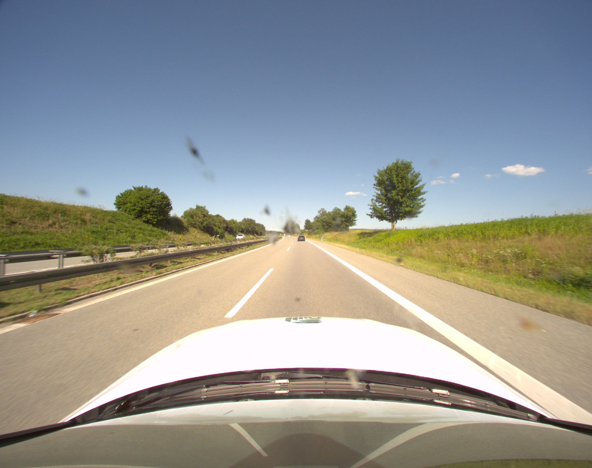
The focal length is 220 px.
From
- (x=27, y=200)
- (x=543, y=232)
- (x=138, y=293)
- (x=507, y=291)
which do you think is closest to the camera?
(x=507, y=291)

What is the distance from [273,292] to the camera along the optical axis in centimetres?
607

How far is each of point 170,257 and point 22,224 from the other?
21517 millimetres

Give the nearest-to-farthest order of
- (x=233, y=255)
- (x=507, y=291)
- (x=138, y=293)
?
(x=507, y=291)
(x=138, y=293)
(x=233, y=255)

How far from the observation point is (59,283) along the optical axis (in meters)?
6.18

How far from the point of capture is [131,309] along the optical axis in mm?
4798

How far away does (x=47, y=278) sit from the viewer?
5293 mm

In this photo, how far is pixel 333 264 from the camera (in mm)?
11588

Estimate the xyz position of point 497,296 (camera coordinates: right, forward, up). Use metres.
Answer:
(4.67, 5.23, -1.47)

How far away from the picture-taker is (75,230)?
79.7 ft

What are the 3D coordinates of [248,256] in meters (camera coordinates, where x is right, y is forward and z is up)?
(-3.95, 16.96, -1.80)

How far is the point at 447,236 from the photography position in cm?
1702

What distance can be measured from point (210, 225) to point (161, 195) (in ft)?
70.3

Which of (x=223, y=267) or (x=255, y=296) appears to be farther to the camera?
(x=223, y=267)

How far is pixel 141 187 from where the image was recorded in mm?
40765

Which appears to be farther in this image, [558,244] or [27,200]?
[27,200]

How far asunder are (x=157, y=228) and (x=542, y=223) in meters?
47.6

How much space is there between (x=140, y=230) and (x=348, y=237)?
36.1 metres

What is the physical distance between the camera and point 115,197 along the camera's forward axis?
122ft

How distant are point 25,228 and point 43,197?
291 inches

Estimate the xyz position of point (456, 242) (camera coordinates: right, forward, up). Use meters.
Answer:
(10.62, 15.07, -0.65)

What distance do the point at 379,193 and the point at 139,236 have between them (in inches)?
1364

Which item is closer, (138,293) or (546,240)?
(138,293)
